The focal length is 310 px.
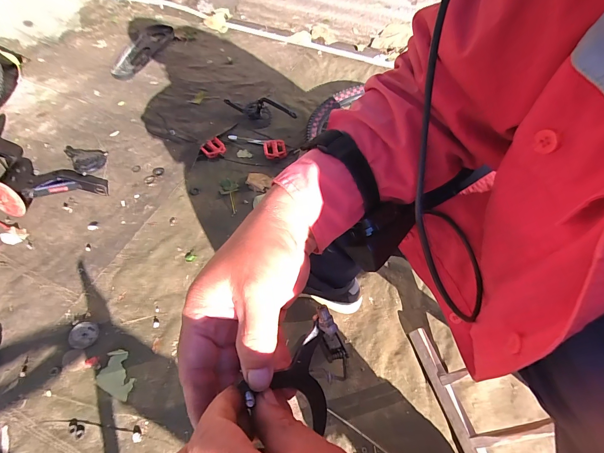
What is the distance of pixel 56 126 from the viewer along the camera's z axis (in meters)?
1.08

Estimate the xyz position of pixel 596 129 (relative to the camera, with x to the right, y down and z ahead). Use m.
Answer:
(0.152, -0.050, 0.157)

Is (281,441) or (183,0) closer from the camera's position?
(281,441)

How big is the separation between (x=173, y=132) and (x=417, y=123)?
1068 millimetres

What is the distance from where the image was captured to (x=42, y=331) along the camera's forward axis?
684 mm

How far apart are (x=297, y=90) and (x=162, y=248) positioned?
0.85 m

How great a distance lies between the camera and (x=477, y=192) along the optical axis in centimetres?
31.9

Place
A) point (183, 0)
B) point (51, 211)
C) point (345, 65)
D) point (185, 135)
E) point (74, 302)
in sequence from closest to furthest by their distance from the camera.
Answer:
point (74, 302)
point (51, 211)
point (185, 135)
point (345, 65)
point (183, 0)

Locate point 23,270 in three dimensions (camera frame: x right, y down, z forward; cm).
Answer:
(-69.4, 11.0, 76.2)

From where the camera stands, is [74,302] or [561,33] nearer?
[561,33]

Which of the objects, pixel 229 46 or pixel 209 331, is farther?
pixel 229 46

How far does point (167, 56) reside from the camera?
1.42 metres

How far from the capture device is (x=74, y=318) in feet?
2.31

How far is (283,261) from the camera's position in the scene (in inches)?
8.08

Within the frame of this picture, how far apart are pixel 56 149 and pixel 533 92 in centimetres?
129.2

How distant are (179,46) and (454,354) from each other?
1.66 m

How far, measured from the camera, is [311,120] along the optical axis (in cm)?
104.7

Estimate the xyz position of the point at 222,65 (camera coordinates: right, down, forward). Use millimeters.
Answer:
(-362, -730, 1387)

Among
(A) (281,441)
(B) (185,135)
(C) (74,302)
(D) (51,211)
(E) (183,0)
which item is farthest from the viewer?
(E) (183,0)

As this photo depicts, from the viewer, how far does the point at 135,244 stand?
83.0cm

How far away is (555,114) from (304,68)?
4.402ft

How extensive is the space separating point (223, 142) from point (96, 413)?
0.82 metres

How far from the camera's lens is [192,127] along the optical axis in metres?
1.14
